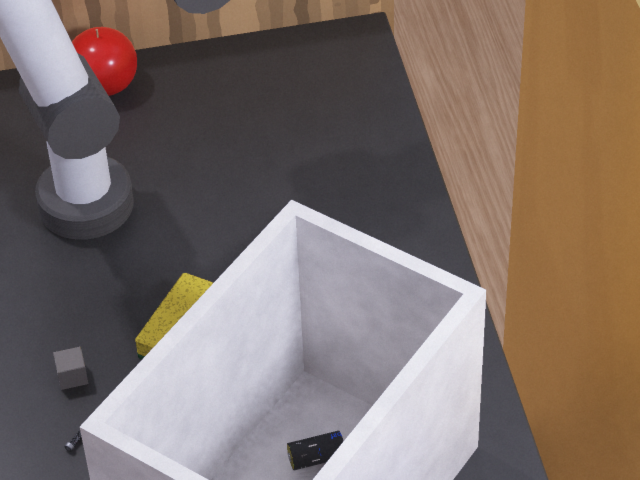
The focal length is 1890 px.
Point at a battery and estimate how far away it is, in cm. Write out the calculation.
Location: (313, 450)
Opposite edges: (313, 437), (319, 463)
Apparent span = sqrt((319 - 313)^2 + (463 - 437)^2) = 27 px
True span: about 2.4 cm
Distance = focal length * true span / apparent span = 1890 * 2.4 / 27 = 168.0 cm
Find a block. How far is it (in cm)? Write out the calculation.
Location: (70, 368)
Opposite edges: (66, 349), (74, 386)
Apparent span = sqrt((74 - 66)^2 + (386 - 349)^2) = 38 px
True span: about 3.7 cm
Distance = focal length * true span / apparent span = 1890 * 3.7 / 38 = 184.0 cm
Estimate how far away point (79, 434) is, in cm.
177.6
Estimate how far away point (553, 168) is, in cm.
225.0
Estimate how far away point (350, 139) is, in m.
2.048
